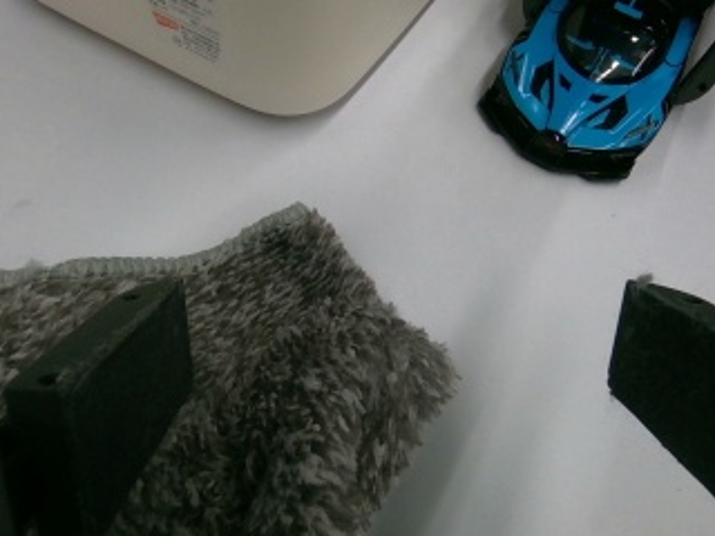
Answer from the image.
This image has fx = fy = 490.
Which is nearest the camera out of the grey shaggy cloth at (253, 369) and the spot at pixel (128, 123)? the grey shaggy cloth at (253, 369)
